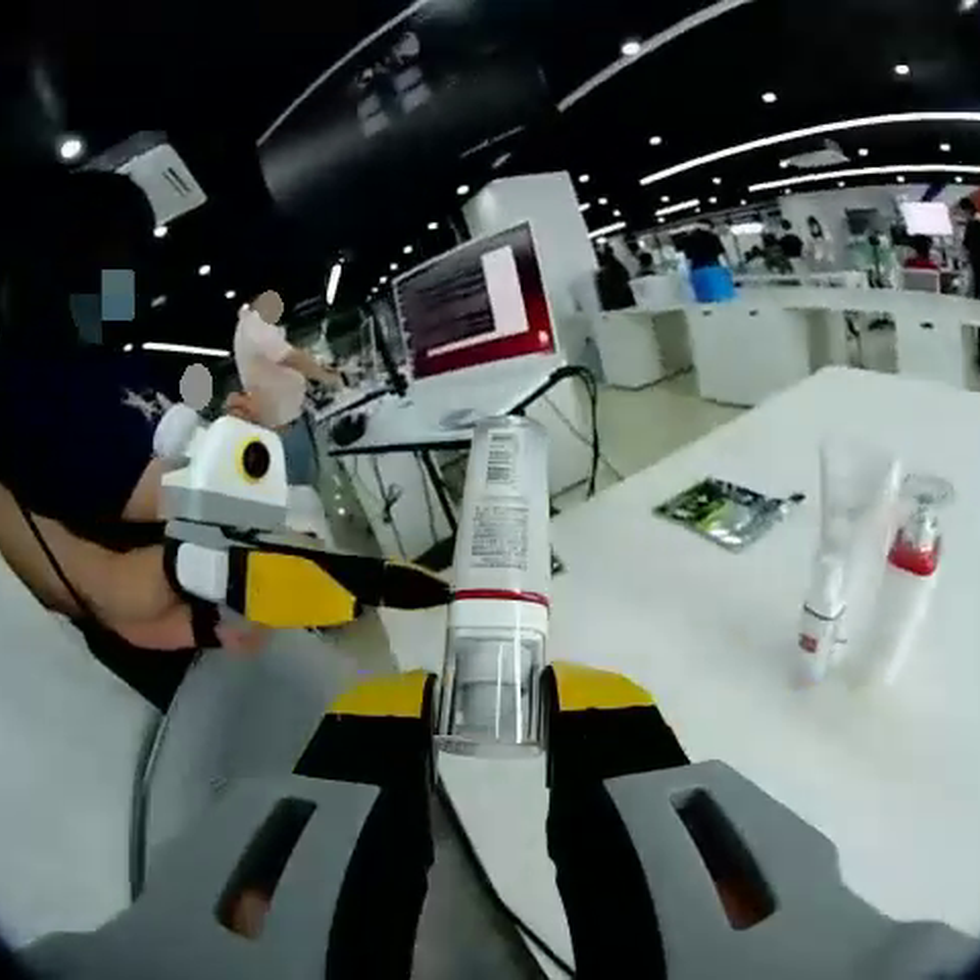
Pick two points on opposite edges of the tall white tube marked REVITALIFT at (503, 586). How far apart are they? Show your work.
Actual size ≈ 2.6 cm
Edge pixels: (453, 583), (549, 589)
Apparent size = √((549 − 453)² + (589 − 583)²) = 96 px
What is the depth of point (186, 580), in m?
0.159
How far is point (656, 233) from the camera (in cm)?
457.4
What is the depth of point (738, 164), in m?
3.752
